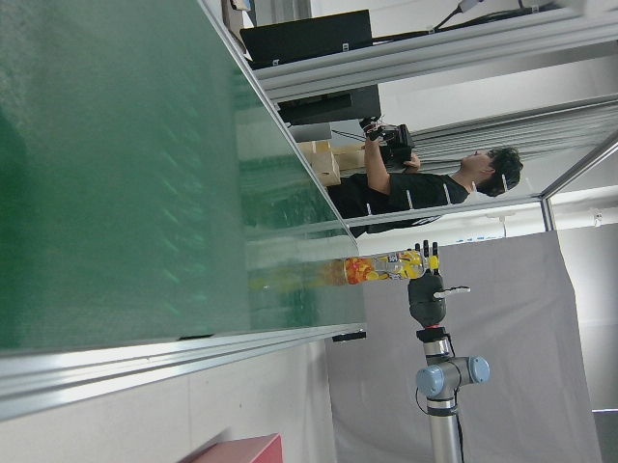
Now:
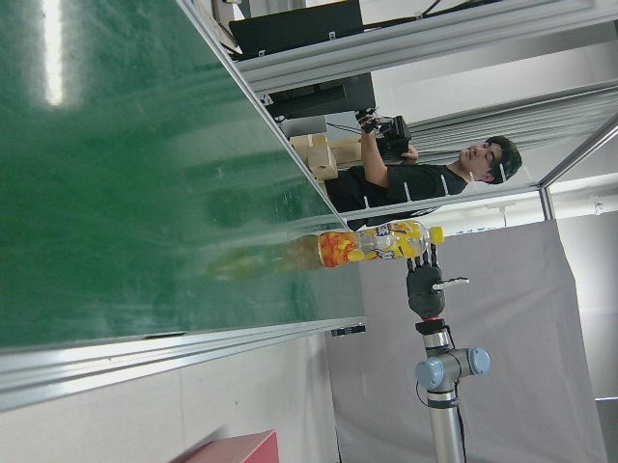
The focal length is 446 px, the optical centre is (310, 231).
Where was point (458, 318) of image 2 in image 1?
[458, 327]
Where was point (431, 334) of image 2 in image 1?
[431, 342]
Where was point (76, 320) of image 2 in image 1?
[123, 321]
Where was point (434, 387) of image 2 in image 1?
[434, 394]
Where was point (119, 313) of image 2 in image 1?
[157, 314]
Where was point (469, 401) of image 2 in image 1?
[468, 410]
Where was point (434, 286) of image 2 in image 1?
[435, 295]
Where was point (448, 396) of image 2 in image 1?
[448, 404]
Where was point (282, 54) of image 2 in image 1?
[296, 64]
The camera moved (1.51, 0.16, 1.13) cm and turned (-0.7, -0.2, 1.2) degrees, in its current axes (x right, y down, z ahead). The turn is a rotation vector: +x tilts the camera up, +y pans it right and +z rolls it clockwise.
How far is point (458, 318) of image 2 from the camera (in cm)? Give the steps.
In image 1: (458, 327)
Lens distortion: small
Without the rotation = (458, 327) rotated by (0.7, 0.2, -1.2) degrees = (461, 318)
Parallax in x = 461 - 458 = 3 px, too small to triangulate
Depth by eye ≈ 166.7 cm
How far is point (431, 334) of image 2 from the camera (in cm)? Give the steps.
In image 1: (431, 342)
Lens distortion: small
Without the rotation = (431, 342) rotated by (0.7, 0.2, -1.2) degrees = (435, 334)
Parallax in x = 435 - 431 = 4 px, too small to triangulate
Depth by eye ≈ 131.1 cm
